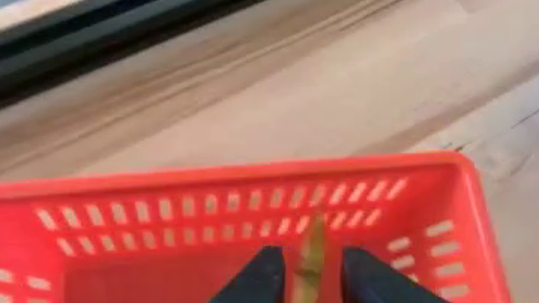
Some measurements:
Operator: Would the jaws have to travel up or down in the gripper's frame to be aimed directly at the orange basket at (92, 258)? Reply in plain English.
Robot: It's down.
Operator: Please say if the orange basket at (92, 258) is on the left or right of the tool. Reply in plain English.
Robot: For the orange basket, it's left.
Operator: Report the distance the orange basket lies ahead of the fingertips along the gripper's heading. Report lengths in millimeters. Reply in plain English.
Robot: Close to 55 mm.
